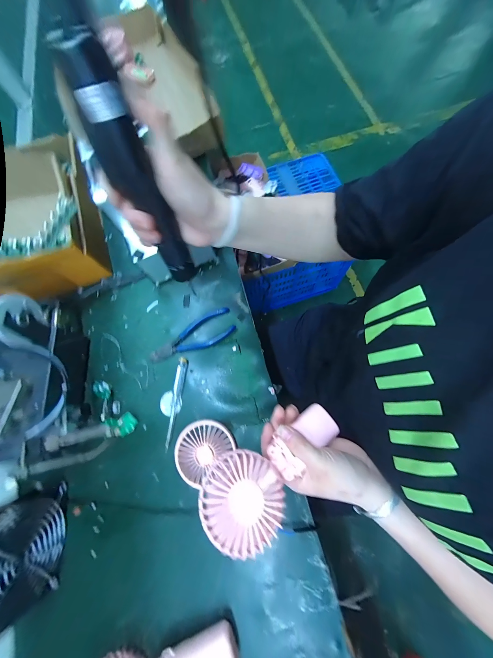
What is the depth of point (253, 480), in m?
0.23
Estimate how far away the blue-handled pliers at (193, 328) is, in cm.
37.6
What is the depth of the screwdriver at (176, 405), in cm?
34.9
